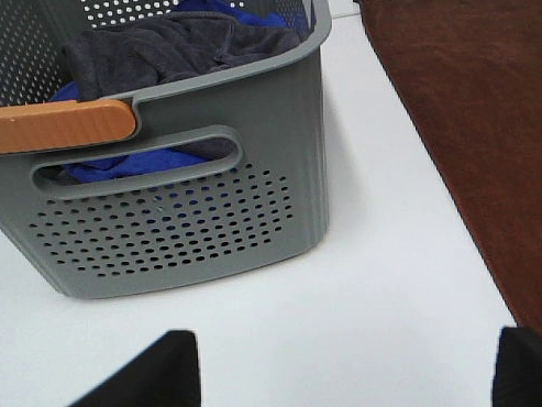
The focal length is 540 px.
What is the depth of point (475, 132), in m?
0.545
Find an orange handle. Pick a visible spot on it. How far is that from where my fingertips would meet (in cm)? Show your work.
Where the fingertips would meet: at (344, 367), depth ~ 12.1 cm
Orange handle: at (61, 125), depth ~ 28.4 cm
Forward = object depth - fingertip depth = 28.4 - 12.1 = 16.3 cm
Right of the fingertips ~ -14.7 cm
Down from the fingertips ~ -8.3 cm
Straight-line distance = sqrt(forward**2 + right**2 + down**2) = sqrt(16.3**2 + (-14.7)**2 + (-8.3)**2) = 23.5 cm
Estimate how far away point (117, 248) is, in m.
0.381
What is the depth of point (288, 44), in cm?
49.9
